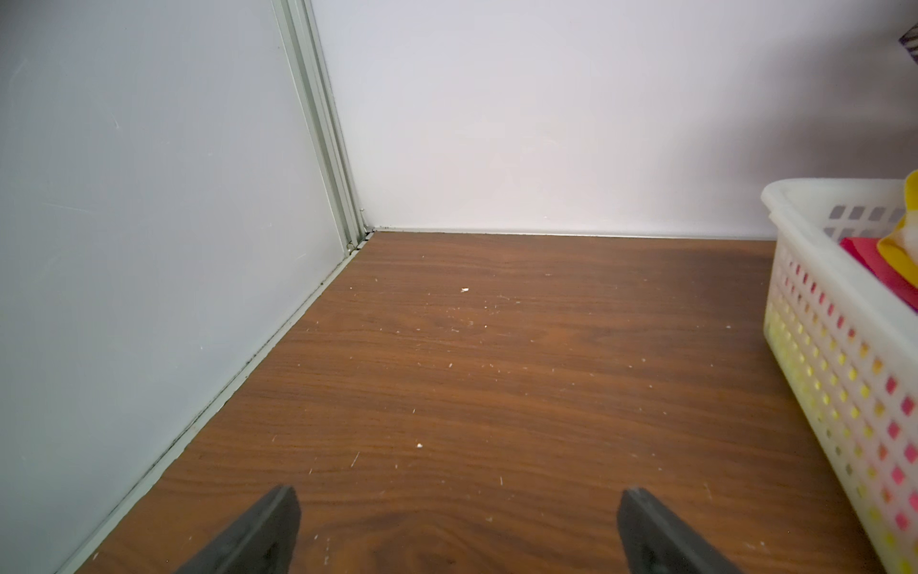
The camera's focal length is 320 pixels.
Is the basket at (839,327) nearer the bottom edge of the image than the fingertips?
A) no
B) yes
A

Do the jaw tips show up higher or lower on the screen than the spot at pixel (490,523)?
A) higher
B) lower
A

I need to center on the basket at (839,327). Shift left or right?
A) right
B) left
A

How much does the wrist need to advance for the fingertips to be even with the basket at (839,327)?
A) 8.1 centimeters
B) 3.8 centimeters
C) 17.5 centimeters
A

